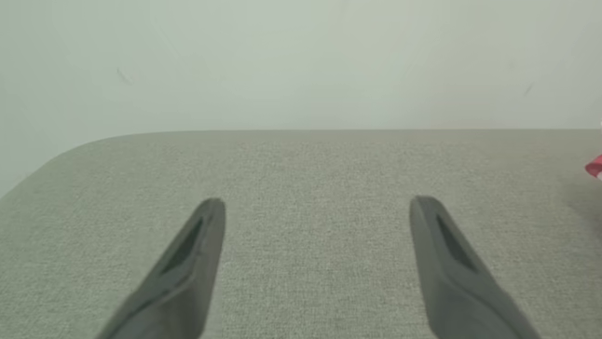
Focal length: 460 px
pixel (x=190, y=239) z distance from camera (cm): 9.3
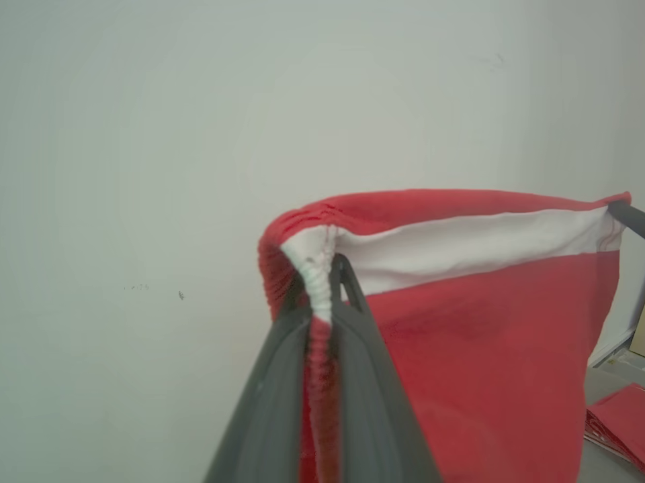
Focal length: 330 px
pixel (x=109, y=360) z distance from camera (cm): 30.9
